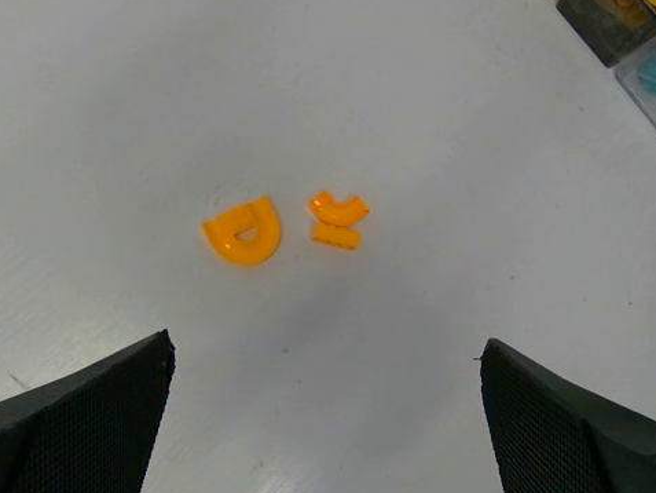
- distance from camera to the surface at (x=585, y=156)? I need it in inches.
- Looks like 17.7 inches.
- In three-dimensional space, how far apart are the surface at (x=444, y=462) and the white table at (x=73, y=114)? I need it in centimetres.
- It's about 34.5 centimetres.
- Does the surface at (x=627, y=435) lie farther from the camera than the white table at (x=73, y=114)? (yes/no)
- no
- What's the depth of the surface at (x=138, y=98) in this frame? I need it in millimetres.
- It's about 368 millimetres away.
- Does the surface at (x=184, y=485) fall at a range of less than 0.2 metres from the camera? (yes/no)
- no
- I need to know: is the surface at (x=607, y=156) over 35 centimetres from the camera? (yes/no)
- yes
